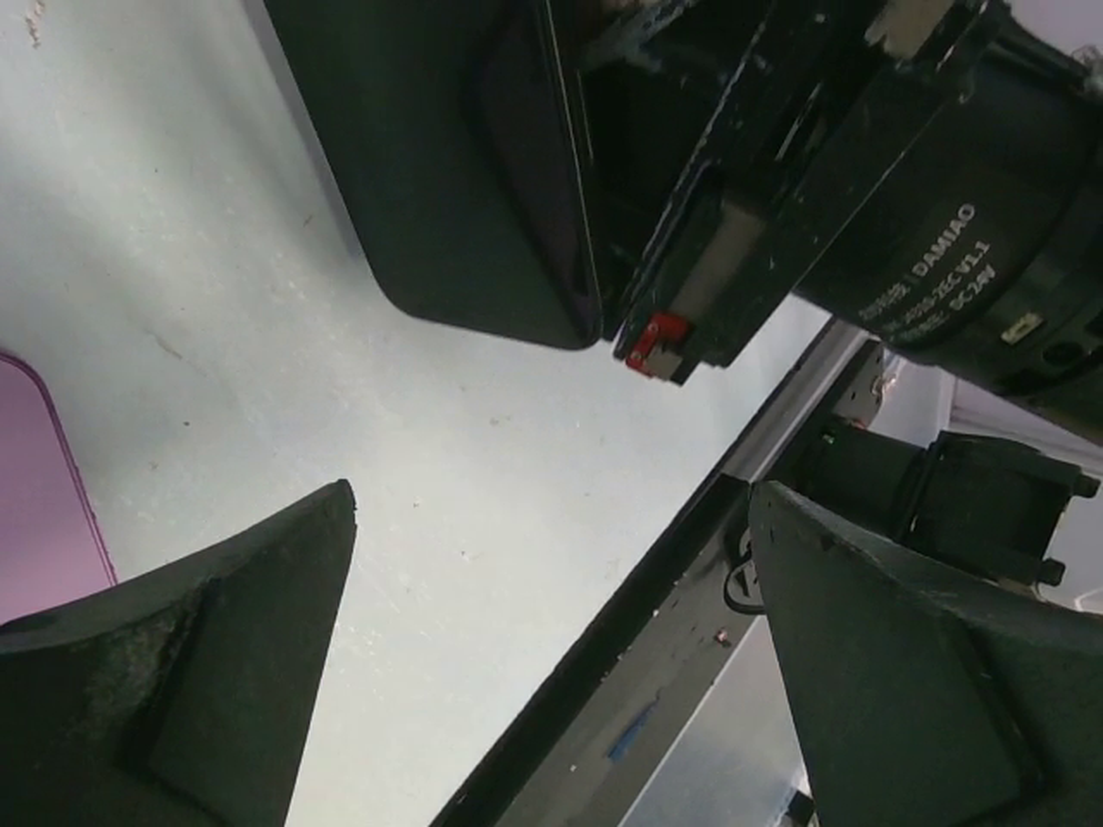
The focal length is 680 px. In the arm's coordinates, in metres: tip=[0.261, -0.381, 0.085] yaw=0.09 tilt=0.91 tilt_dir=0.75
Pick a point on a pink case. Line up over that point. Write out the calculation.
Pink case: at (56, 560)
Going straight down, the gripper lands at: (367, 414)
Error right in the picture ≈ -0.081 m
Error up in the picture ≈ -0.009 m
Picture right, in the arm's axes = (cos(yaw), sin(yaw)) = (cos(0.09), sin(0.09)) = (0.996, 0.090)
Picture up, in the arm's axes = (-sin(yaw), cos(yaw)) = (-0.090, 0.996)
Move = error right * picture right + error up * picture up = -0.081 * (0.996, 0.090) + (-0.009) * (-0.090, 0.996) = (-0.080, -0.016) m
Target = tip + move = (0.261, -0.381) + (-0.080, -0.016) = (0.181, -0.397) m
Distance to move = sqrt((-0.080)^2 + (-0.016)^2) = 0.082 m
Lined up before moving (within 0.02 m)? 0.082 >= 0.02, so no
